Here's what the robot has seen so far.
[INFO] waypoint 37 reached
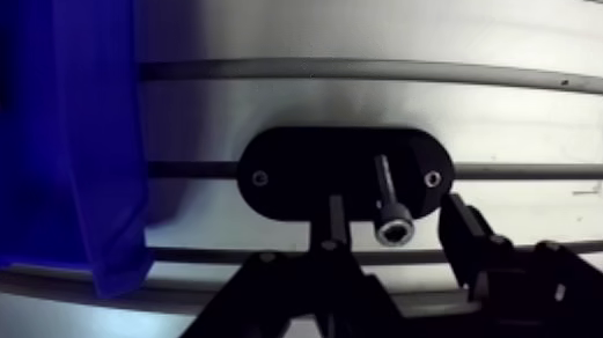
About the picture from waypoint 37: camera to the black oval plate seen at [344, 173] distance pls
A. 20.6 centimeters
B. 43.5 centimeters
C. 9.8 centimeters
A. 20.6 centimeters
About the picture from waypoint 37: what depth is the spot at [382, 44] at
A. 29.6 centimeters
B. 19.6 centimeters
B. 19.6 centimeters
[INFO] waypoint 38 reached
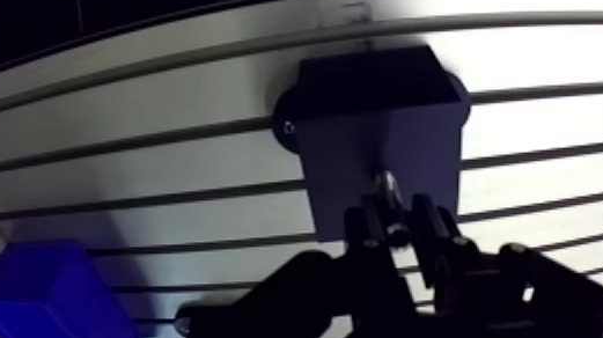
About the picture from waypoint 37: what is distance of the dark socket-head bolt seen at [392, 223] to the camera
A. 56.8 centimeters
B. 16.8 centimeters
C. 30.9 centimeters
B. 16.8 centimeters
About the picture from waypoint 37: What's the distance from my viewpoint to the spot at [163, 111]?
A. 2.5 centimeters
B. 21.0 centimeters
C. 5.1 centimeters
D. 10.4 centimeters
B. 21.0 centimeters
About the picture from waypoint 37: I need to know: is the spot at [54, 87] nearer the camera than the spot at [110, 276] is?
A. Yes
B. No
B. No
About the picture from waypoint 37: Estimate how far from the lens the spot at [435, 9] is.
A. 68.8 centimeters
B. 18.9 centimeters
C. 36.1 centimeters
B. 18.9 centimeters
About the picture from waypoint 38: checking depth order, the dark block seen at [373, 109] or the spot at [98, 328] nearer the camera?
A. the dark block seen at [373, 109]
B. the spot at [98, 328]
A. the dark block seen at [373, 109]
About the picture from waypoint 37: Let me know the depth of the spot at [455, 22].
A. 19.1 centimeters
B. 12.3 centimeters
A. 19.1 centimeters
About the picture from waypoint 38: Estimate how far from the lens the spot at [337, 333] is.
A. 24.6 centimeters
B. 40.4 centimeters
B. 40.4 centimeters
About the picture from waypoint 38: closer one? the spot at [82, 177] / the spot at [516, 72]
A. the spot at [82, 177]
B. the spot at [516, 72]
B. the spot at [516, 72]
